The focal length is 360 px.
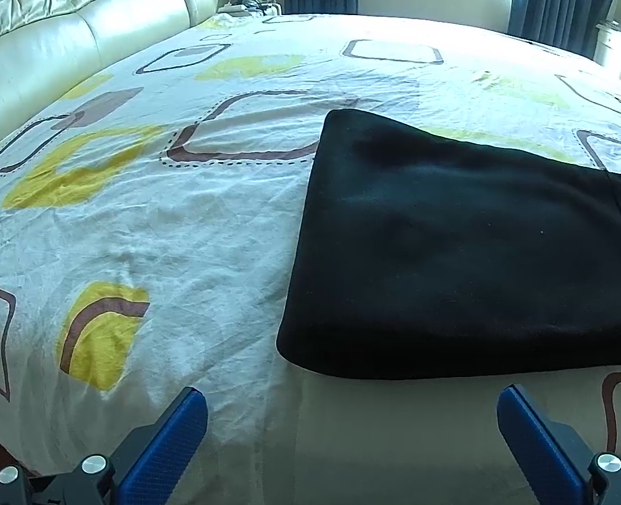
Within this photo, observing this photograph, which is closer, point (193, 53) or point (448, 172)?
point (448, 172)

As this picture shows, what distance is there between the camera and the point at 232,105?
48.6 cm

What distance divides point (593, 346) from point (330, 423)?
0.491 ft

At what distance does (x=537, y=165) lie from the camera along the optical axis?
251 millimetres

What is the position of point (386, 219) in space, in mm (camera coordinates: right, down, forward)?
(45, -20, 207)

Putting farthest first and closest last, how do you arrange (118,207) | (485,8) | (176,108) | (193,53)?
(485,8)
(193,53)
(176,108)
(118,207)

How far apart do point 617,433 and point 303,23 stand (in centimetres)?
134.9

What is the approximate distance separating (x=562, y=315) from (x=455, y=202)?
102mm

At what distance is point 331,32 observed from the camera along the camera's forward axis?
36.12 inches

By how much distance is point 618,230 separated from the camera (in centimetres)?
19.6

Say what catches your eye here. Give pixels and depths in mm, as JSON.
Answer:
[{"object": "bed", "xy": [132, 227], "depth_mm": 291}]

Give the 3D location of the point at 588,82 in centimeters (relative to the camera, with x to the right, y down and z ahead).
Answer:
(77.4, -52.6, 71.1)

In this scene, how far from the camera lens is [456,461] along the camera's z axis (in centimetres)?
14.2

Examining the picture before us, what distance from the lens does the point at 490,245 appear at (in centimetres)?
19.1

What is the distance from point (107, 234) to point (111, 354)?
0.136m

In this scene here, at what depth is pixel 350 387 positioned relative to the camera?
17.6 centimetres

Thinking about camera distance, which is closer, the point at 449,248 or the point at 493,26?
the point at 449,248

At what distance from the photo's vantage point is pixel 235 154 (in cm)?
36.9
